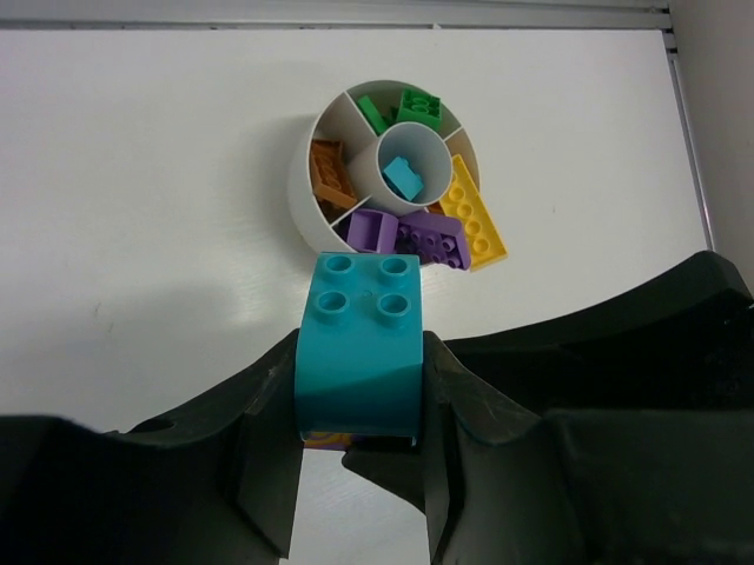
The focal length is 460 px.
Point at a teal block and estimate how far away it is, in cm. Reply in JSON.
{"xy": [359, 352], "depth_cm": 11.5}
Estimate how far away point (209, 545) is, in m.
0.067
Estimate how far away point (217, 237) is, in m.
0.387
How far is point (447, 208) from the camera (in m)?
0.372
